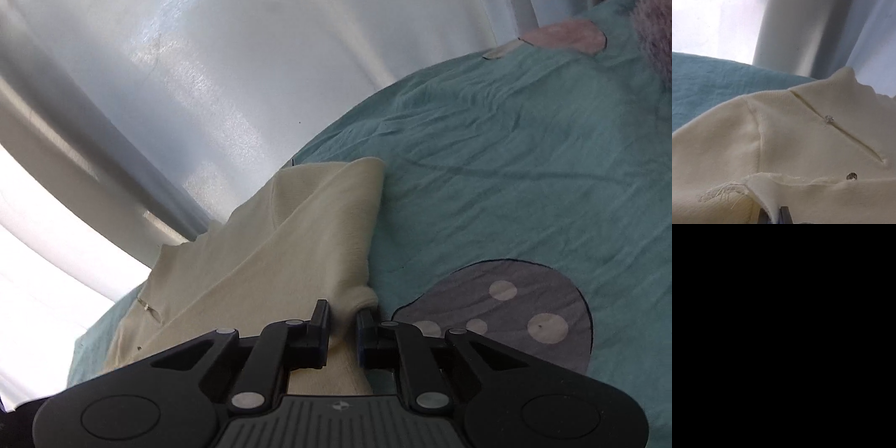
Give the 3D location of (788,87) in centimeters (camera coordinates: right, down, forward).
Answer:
(0.5, -2.7, 28.6)

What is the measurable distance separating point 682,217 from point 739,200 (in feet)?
0.13

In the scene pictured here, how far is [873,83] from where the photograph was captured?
42.5cm

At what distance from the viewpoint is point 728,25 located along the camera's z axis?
0.33m

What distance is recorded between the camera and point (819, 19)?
33.4cm

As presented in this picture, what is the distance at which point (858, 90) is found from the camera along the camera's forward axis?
30.6 centimetres

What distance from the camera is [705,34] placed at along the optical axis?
0.34 metres

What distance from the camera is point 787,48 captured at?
1.159 ft

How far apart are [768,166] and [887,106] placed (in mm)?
183

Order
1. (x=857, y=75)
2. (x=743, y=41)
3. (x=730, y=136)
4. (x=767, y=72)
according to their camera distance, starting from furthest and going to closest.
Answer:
(x=857, y=75)
(x=743, y=41)
(x=767, y=72)
(x=730, y=136)

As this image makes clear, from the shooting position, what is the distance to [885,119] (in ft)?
0.92

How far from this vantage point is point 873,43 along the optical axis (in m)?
0.37

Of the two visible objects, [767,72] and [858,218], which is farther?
[767,72]

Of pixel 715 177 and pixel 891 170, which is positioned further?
pixel 891 170

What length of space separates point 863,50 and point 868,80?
0.06m

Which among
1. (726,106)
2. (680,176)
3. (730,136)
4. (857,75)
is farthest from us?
(857,75)

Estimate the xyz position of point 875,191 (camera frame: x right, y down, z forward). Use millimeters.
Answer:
(79, 65, 204)

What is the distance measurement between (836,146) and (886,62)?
0.23m

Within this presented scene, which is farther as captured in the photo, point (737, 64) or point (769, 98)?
point (737, 64)

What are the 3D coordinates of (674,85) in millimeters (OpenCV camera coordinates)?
(-115, -31, 260)

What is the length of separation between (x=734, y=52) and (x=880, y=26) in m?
0.21

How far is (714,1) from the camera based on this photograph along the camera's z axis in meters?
0.31

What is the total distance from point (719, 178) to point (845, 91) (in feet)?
0.58
